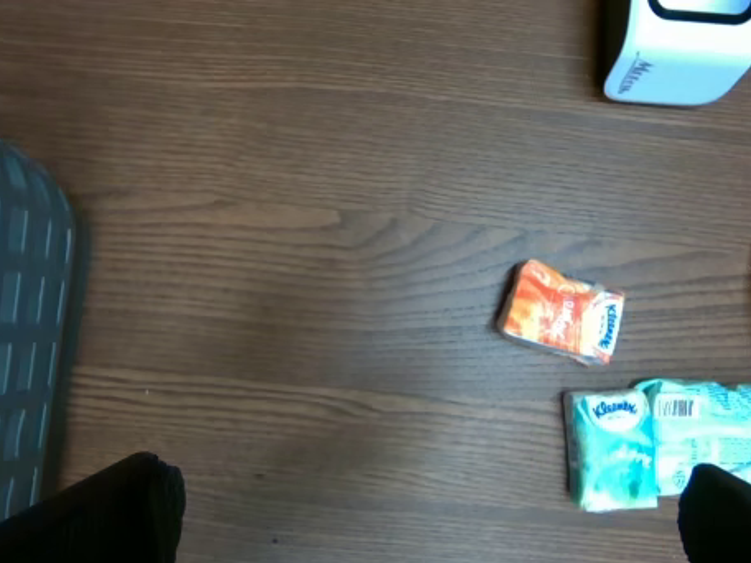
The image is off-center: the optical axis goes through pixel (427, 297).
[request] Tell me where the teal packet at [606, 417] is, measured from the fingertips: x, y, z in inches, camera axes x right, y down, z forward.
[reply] (4.6, 1.7, 9.8)
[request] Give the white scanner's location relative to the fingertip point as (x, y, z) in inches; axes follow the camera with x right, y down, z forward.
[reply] (6.5, -7.4, 9.7)
